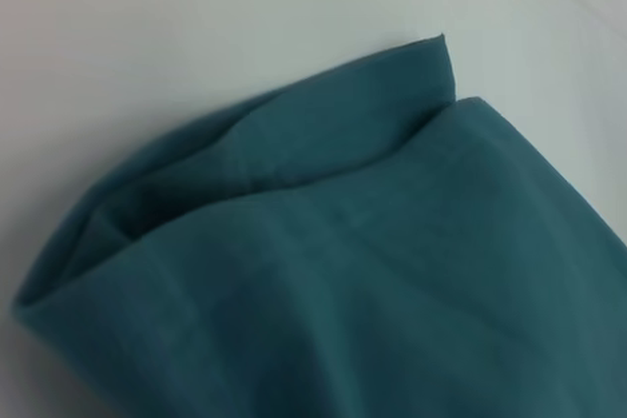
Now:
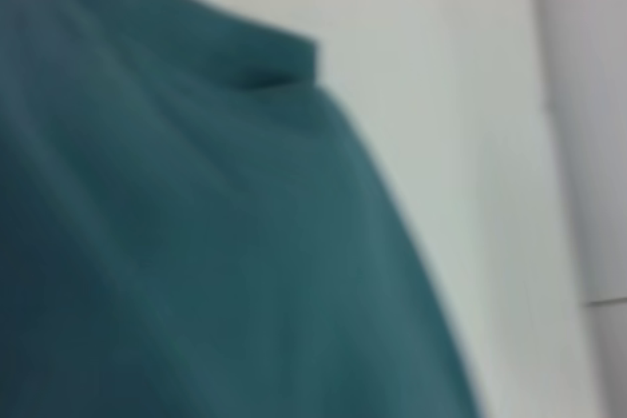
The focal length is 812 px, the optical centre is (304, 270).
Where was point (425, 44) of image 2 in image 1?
[509, 42]
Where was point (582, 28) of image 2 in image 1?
out of view
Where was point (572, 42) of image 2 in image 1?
out of view
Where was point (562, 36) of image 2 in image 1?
out of view
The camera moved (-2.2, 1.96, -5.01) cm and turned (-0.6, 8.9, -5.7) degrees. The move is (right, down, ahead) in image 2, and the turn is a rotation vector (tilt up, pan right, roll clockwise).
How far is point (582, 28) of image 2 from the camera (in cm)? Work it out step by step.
In image 1: out of view, so can't triangulate
Depth by eye ≈ 84.7 cm
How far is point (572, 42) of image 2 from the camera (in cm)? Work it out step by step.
In image 1: out of view, so can't triangulate
Depth by eye ≈ 85.0 cm
